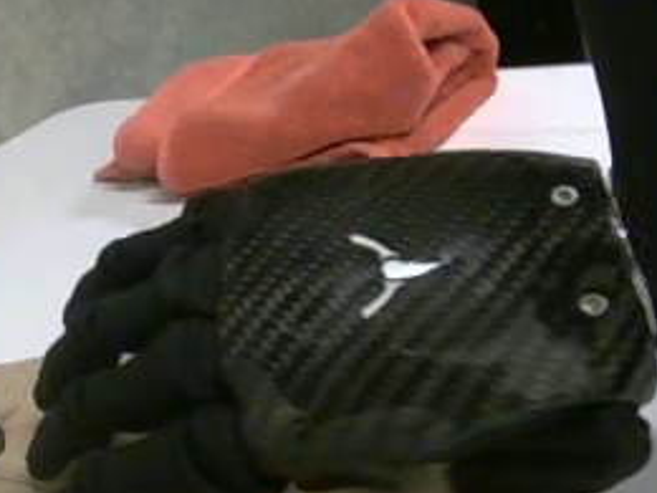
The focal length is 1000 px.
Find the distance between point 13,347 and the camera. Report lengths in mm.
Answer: About 499 millimeters
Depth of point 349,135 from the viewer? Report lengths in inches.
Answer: About 23.1 inches
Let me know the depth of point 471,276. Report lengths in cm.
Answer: About 22.7 centimeters
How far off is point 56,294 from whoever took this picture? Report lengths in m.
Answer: About 0.548 meters
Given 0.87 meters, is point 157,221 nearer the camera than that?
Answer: Yes
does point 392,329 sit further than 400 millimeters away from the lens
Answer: No
